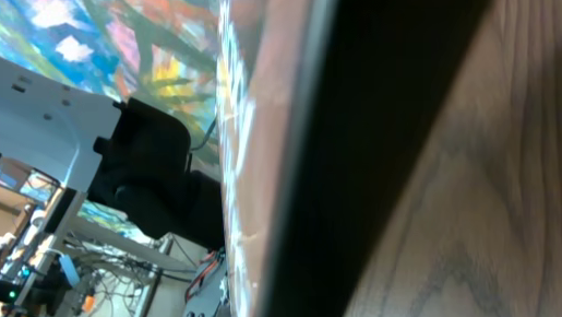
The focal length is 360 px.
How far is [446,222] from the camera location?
226 millimetres

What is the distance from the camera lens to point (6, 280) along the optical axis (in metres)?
1.104

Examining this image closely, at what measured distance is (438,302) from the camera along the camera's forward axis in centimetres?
20.4

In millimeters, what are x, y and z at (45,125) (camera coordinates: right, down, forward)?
(-161, -23, 230)

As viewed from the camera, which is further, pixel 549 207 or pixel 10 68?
pixel 10 68

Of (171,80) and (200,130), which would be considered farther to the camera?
(200,130)

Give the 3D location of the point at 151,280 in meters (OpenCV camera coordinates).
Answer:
(-0.901, 0.844, 2.369)

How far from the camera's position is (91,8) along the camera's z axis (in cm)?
93.5

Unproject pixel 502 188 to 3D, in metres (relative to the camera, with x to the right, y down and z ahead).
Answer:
(0.127, 0.017, 0.212)

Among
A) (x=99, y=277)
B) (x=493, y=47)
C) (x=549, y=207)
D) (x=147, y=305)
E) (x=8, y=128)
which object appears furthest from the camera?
(x=99, y=277)

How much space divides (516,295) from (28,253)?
150.0 cm

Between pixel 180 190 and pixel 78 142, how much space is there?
3.44 inches

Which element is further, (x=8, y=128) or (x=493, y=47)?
(x=493, y=47)

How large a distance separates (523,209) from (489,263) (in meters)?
0.034

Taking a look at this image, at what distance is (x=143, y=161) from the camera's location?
27.2 centimetres

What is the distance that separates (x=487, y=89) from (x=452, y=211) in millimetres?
92

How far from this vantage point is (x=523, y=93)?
0.766 feet

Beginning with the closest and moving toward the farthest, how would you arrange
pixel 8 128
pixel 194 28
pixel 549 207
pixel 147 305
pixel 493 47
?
pixel 549 207 < pixel 8 128 < pixel 493 47 < pixel 194 28 < pixel 147 305

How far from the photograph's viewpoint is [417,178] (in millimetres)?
257

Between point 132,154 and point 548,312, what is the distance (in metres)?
0.267

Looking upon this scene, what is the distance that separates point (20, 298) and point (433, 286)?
1293 mm

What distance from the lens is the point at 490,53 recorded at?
0.267 m

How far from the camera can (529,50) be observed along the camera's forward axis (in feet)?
0.805
